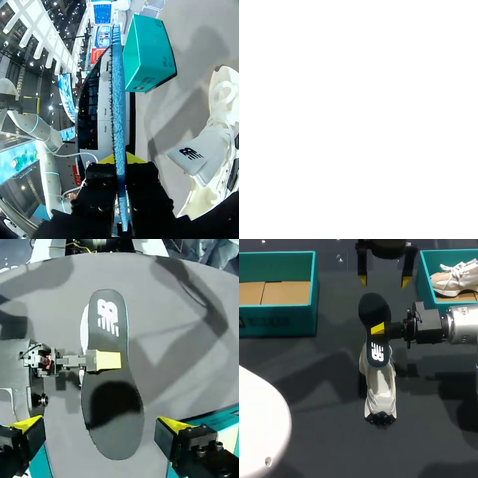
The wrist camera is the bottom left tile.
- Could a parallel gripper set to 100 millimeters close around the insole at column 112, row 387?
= yes
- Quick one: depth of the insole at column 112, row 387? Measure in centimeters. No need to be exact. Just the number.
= 21
